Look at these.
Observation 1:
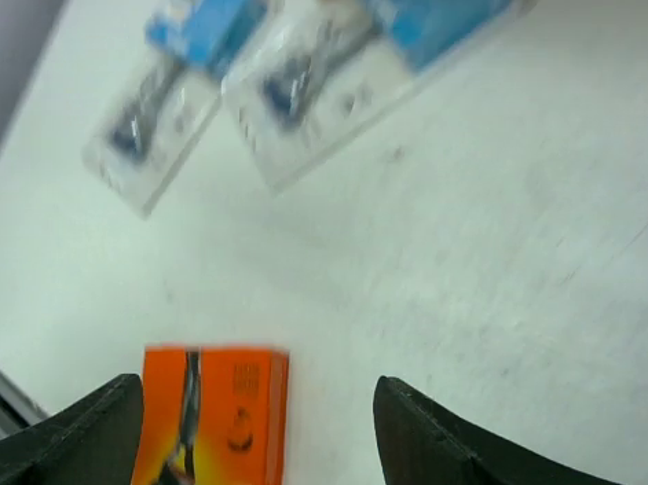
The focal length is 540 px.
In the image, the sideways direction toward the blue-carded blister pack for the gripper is left.
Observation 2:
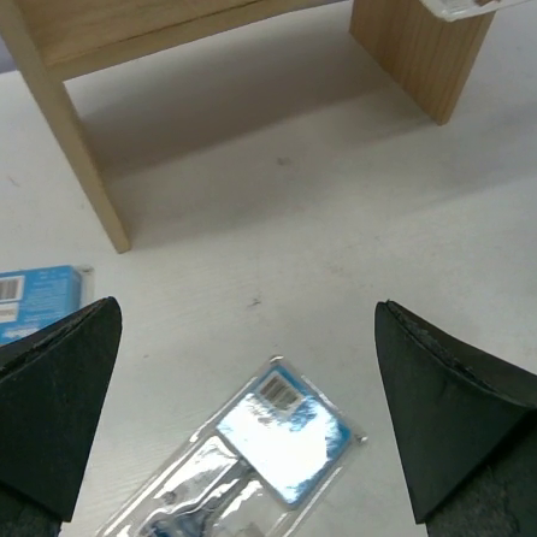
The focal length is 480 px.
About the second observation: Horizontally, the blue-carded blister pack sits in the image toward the left.
